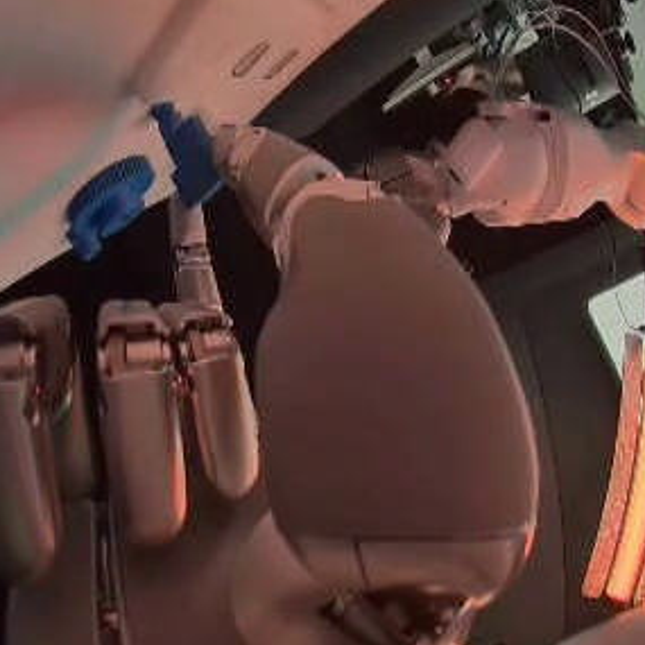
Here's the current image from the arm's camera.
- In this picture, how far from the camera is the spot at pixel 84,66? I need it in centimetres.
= 6.1
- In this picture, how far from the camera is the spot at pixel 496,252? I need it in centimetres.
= 263.0
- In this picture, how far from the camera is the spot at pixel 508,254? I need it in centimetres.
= 260.9
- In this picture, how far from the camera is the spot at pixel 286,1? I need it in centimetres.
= 10.1
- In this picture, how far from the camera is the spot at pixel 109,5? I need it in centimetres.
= 5.0
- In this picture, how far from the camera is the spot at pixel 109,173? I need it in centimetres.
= 13.0
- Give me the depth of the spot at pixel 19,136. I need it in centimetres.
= 5.9
